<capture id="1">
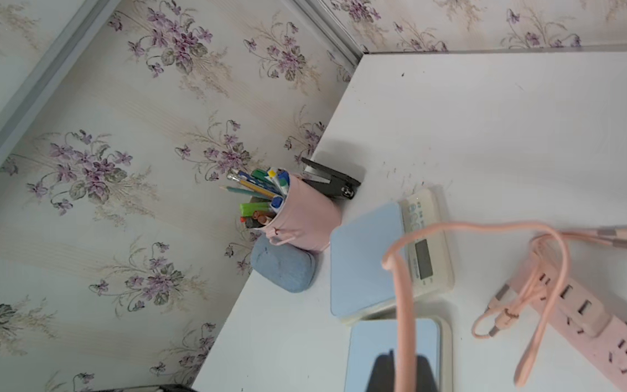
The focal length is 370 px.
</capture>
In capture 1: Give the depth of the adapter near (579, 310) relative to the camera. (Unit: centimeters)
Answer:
About 31.6 cm.
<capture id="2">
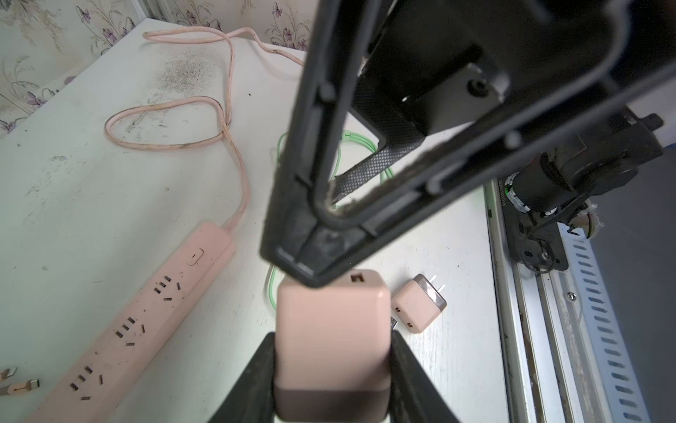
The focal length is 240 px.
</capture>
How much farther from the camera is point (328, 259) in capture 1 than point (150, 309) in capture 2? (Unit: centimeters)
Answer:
38.2 cm.
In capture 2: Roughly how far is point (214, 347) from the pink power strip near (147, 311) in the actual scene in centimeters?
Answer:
About 7.3 cm.
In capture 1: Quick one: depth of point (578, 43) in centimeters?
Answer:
About 44.8 cm.
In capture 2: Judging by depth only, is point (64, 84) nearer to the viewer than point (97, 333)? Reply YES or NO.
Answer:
NO.
